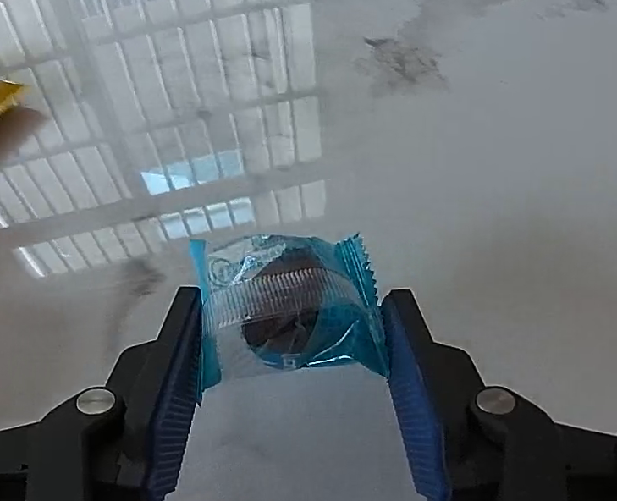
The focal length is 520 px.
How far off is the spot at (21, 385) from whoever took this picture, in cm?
It's 14.4 centimeters away.

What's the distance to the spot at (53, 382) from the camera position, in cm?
14.5 centimeters.

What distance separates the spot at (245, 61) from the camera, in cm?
About 23.1 centimeters from the camera.

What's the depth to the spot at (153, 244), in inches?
About 6.8 inches from the camera.

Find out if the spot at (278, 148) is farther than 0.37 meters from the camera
no

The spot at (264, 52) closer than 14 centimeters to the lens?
no

